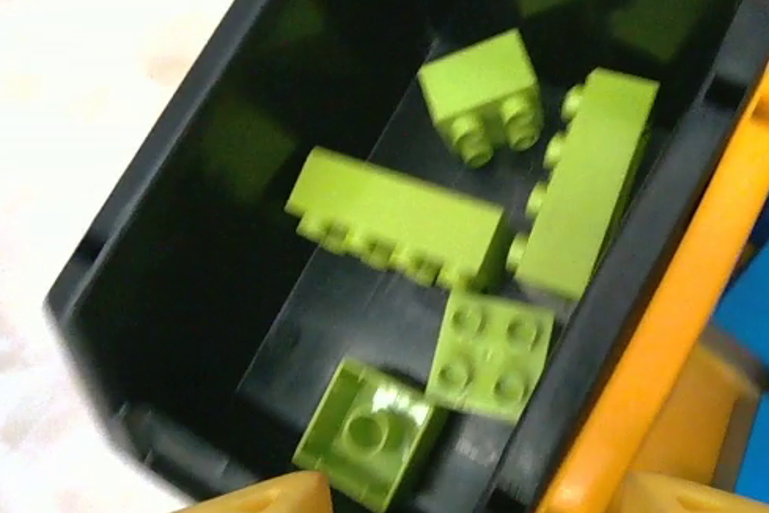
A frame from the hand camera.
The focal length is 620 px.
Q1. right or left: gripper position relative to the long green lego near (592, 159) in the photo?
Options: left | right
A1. left

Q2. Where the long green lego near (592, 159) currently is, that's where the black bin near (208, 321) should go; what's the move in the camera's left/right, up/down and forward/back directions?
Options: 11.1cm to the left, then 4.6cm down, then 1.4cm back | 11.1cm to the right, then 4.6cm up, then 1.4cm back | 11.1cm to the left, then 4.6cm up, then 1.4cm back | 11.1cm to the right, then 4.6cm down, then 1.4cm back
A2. 11.1cm to the right, then 4.6cm up, then 1.4cm back

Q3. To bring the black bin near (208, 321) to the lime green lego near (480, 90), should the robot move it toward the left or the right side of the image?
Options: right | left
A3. right

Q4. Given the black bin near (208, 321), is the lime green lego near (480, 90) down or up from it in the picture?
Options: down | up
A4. up

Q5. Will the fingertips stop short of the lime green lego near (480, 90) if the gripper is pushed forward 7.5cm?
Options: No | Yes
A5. Yes

